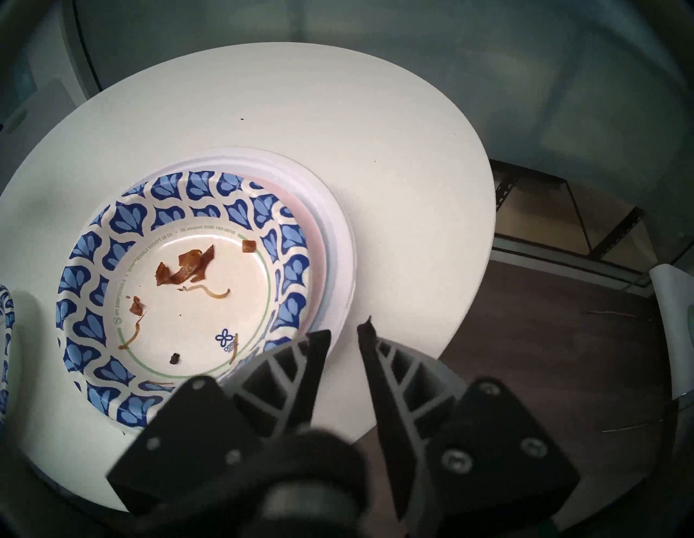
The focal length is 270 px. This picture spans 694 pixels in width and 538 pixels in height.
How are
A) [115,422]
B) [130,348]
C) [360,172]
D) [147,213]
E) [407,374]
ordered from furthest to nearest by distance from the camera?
[360,172] → [147,213] → [130,348] → [115,422] → [407,374]

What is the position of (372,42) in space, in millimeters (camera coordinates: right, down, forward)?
(76, -582, 628)

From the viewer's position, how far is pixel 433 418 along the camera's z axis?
64 millimetres

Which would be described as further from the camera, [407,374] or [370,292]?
[370,292]

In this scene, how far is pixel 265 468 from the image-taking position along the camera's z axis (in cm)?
4.6

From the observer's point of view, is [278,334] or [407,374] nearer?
[407,374]

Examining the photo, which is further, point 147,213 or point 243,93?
point 243,93

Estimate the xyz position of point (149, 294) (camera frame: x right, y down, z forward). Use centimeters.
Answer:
(-15.2, 2.5, 19.1)

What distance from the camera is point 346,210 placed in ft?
0.911

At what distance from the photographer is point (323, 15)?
1.944 ft

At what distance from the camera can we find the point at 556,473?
0.129 feet

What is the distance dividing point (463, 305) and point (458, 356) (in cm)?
80.9

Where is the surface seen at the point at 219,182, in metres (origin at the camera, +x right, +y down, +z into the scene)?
(-0.094, -0.061, 0.193)

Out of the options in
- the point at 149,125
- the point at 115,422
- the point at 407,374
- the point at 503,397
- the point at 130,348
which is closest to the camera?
the point at 503,397

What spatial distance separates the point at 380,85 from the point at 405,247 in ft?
1.176

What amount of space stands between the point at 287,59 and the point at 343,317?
0.591m

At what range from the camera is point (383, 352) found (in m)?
0.105

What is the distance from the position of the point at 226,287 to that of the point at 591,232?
1664 millimetres

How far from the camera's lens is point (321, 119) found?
375 millimetres

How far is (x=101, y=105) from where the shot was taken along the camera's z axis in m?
0.452

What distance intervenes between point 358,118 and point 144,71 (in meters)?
0.609

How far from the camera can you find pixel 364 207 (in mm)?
281

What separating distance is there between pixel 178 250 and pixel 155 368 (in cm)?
9.6
